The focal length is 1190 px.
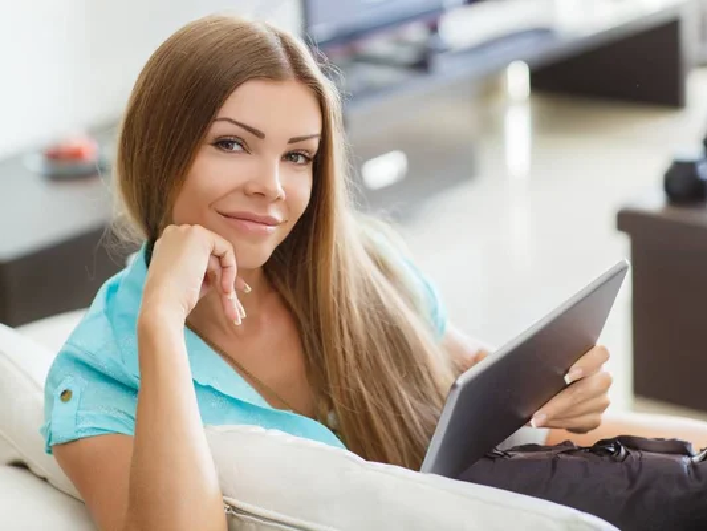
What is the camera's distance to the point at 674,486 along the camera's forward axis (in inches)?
41.8

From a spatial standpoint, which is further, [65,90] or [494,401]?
[65,90]

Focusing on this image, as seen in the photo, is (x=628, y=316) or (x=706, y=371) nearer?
(x=706, y=371)

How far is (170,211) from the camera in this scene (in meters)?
1.37

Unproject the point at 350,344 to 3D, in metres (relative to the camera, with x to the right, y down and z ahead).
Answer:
(0.00, 0.10, 1.50)

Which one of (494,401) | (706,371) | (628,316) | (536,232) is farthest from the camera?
(536,232)

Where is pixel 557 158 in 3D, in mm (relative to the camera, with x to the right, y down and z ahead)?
(760, -397, 4436)

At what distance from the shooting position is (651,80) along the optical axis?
5.03m

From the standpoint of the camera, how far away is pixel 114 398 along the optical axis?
1.28 meters

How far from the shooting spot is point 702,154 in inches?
106

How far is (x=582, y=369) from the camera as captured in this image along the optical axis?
141cm

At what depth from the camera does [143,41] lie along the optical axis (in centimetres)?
363

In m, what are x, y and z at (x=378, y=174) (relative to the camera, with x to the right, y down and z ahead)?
(0.09, -0.32, 4.14)

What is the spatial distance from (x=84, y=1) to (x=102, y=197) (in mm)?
796

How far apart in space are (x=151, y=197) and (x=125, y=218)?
0.17 metres

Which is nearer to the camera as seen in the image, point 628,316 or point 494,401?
point 494,401

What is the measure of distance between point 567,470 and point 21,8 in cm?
261

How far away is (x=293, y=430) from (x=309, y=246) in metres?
0.26

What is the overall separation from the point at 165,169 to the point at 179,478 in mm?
396

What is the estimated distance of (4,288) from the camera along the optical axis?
2663 mm

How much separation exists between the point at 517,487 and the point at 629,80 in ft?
14.0

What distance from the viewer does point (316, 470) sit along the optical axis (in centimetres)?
102

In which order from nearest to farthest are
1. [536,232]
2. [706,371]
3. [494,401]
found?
[494,401]
[706,371]
[536,232]
